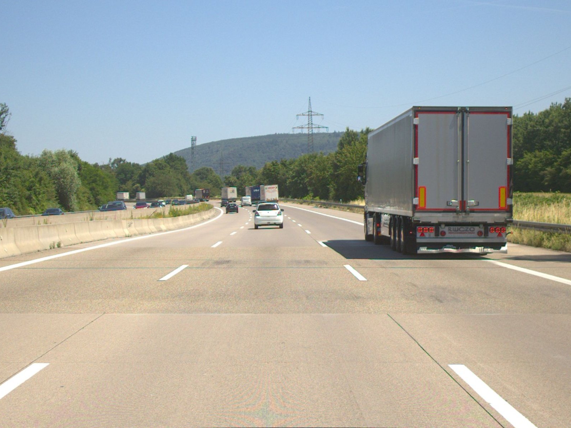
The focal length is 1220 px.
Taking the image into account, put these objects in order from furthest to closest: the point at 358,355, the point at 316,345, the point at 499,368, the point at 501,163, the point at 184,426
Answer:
1. the point at 501,163
2. the point at 316,345
3. the point at 358,355
4. the point at 499,368
5. the point at 184,426

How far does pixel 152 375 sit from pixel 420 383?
230cm

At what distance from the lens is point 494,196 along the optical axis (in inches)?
1201

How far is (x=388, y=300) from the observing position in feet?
60.6

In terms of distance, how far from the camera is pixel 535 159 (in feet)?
100

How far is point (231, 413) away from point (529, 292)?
1209 cm

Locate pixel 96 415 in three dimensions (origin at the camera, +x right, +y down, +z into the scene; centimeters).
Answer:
(-133, 142, 866)

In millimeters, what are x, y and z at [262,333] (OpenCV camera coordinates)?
(-260, 1359, 14020)

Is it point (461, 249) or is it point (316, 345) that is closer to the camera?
point (316, 345)

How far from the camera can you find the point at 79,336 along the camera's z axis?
1359cm

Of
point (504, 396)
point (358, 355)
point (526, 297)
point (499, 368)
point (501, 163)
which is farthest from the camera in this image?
point (501, 163)

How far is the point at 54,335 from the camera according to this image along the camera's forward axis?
13.8m

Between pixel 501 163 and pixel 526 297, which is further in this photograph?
pixel 501 163

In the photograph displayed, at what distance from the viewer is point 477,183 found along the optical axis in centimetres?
3045

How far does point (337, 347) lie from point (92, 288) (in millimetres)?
9116

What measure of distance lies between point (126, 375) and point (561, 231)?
3115 centimetres

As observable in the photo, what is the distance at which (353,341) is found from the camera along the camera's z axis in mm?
13192

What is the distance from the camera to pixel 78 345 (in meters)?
12.9

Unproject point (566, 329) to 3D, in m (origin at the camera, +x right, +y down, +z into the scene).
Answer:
(3.36, 1.37, 14.58)

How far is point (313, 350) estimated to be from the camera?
12.4 metres

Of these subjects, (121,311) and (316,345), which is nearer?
(316,345)

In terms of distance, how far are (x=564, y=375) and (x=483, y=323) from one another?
455cm

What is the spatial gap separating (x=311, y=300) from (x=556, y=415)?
9.84 metres
